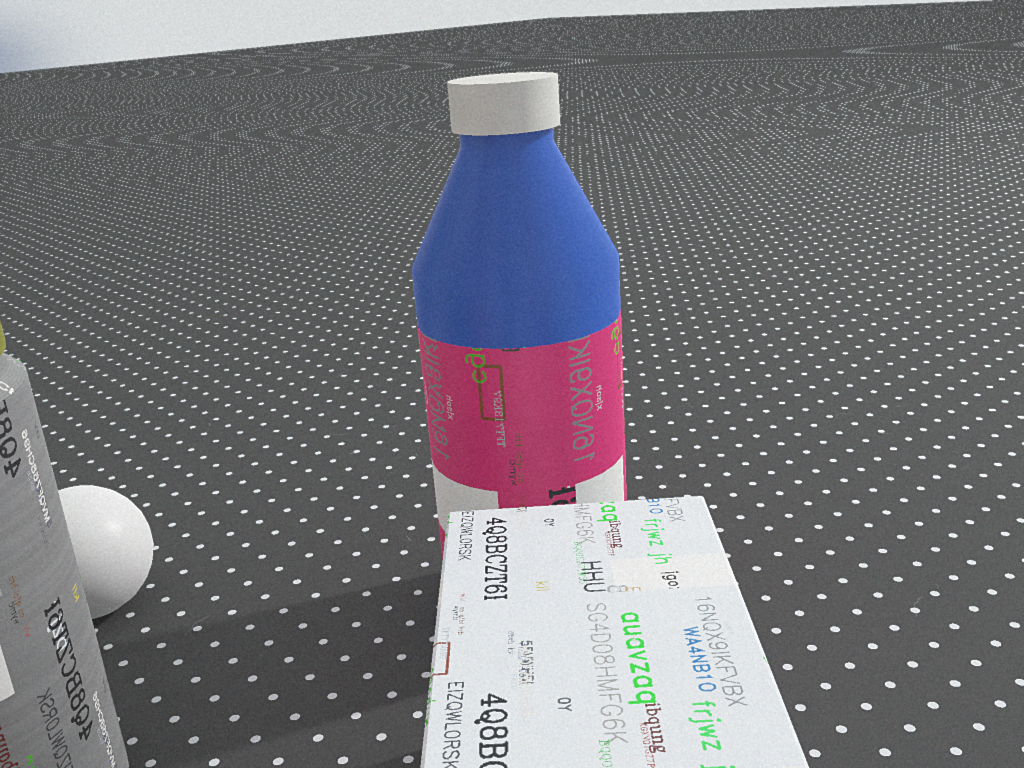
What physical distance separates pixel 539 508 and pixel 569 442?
3.8 centimetres

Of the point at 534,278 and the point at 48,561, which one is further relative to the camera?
the point at 534,278

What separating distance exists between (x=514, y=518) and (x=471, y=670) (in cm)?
5.8

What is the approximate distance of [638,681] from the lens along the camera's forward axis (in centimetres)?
18.5

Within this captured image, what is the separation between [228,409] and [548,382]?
28.3 cm

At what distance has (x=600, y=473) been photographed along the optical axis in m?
0.293

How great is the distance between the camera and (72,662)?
0.768 ft

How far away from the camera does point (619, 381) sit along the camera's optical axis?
0.295 meters

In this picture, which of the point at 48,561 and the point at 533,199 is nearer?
the point at 48,561

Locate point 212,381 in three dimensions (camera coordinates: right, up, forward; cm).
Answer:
(-16.4, 0.1, 55.2)

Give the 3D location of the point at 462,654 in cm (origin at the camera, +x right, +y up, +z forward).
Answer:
(-1.0, -5.3, 19.7)

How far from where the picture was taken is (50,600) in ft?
0.742

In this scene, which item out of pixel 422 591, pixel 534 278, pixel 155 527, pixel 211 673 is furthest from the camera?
pixel 155 527

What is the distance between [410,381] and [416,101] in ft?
4.863

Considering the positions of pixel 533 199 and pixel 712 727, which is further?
pixel 533 199

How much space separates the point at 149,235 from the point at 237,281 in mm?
227

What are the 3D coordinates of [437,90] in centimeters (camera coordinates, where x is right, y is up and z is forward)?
(-15.4, 60.9, 209.2)

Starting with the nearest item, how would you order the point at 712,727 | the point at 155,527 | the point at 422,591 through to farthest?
the point at 712,727 < the point at 422,591 < the point at 155,527

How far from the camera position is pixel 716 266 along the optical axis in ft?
2.288

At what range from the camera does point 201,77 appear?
3.026 metres

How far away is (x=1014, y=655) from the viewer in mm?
291

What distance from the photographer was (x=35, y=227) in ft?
3.279

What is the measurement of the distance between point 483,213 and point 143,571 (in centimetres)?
17.3
